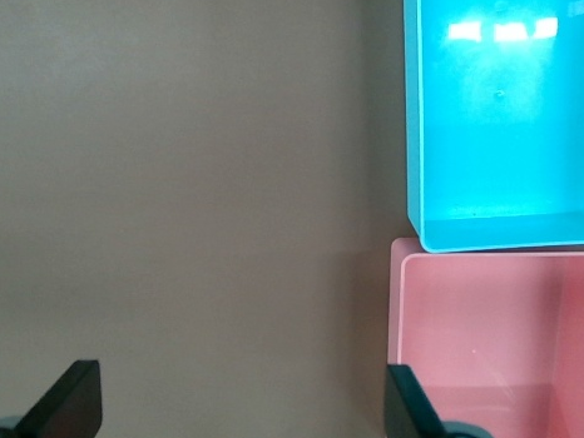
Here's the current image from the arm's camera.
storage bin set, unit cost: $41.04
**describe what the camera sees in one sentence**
Two open bins, one blue and one pink, sit on the right of a plain grey-brown surface, with dark gripper fingers poking in at the bottom.

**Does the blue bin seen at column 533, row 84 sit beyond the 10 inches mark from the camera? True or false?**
True.

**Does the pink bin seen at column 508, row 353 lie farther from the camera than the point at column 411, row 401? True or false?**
True.

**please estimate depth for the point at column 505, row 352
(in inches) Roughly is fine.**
26

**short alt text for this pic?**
Gripper view of blue and pink bins

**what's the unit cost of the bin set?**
The unit cost is $41.04.

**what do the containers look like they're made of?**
They look like they're made of plastic.

